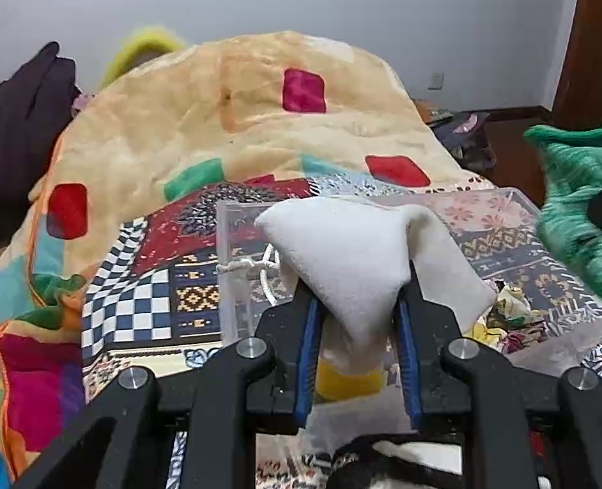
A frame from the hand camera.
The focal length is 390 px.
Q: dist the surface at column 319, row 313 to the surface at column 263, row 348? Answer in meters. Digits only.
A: 0.023
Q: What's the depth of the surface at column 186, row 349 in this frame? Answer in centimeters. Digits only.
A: 26.5
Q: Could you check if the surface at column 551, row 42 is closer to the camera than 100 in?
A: yes
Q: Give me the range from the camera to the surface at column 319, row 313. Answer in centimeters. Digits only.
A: 10.2
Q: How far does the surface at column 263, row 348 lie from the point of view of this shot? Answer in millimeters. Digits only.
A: 84
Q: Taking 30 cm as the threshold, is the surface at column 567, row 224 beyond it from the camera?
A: no
